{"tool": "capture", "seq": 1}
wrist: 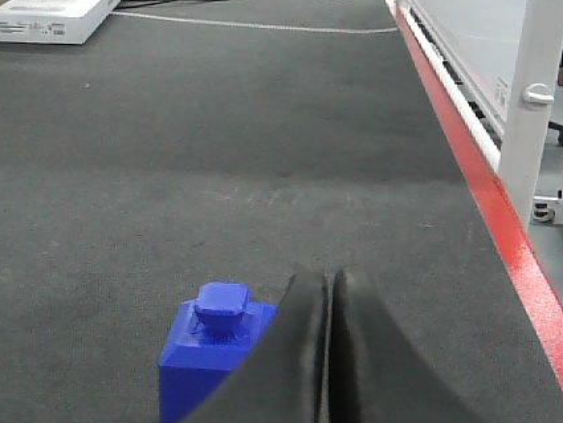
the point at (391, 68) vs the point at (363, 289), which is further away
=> the point at (391, 68)
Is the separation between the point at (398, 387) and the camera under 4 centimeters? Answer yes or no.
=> no
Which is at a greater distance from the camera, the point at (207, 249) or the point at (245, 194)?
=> the point at (245, 194)
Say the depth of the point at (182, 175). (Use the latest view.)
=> 62.1 centimeters
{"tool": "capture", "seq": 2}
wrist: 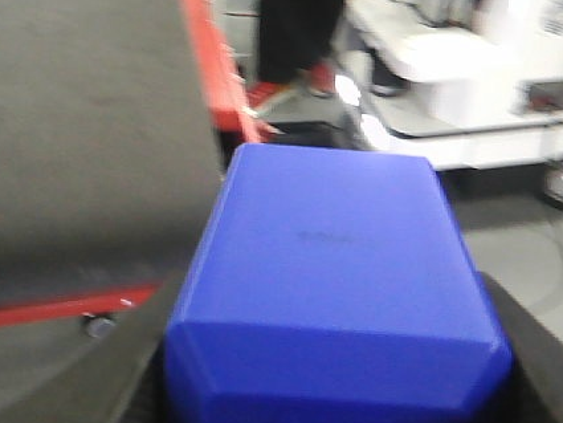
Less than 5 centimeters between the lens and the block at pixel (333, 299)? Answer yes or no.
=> no
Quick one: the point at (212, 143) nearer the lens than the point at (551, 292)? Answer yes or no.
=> yes
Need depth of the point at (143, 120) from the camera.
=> 63.2 centimeters
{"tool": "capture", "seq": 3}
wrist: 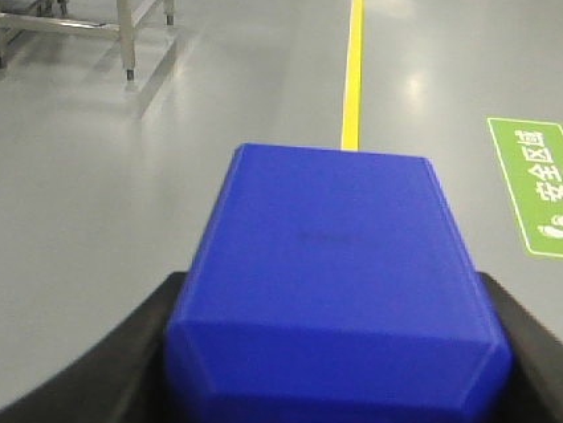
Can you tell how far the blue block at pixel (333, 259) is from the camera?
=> 10.6 centimeters
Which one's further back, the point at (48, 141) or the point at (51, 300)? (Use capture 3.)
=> the point at (48, 141)
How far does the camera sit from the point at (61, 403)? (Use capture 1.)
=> 35.6 centimeters
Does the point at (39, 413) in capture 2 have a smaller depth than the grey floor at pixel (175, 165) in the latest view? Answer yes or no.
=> yes
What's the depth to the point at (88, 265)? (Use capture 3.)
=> 160.1 centimeters
